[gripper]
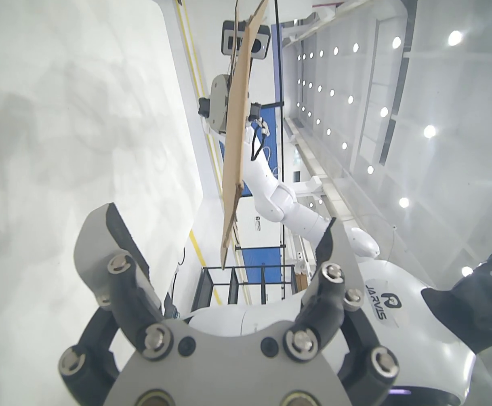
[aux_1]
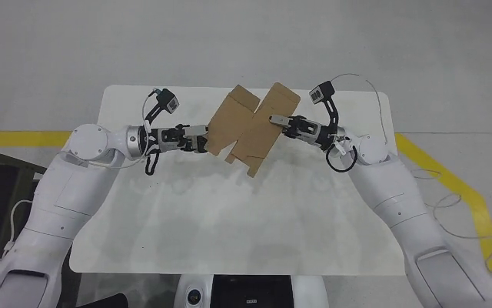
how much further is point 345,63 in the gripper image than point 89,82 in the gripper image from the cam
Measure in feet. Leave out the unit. 16.0
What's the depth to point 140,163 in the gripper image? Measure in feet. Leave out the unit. 1.2
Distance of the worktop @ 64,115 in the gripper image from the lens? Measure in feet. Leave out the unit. 0.7
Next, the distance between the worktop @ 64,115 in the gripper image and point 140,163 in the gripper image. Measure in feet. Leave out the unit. 0.5
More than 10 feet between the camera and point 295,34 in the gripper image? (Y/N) Y
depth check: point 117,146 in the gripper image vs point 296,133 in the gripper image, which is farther point 296,133 in the gripper image
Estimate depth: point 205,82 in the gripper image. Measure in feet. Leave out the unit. 8.9
